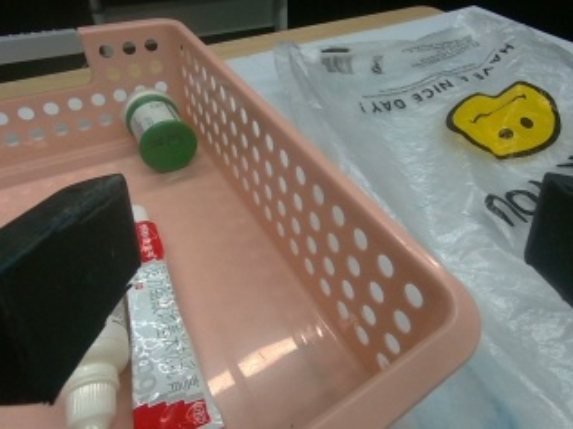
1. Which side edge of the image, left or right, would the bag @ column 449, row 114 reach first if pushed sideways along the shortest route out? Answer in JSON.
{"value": "right"}
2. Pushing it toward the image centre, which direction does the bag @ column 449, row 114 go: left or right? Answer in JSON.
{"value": "left"}
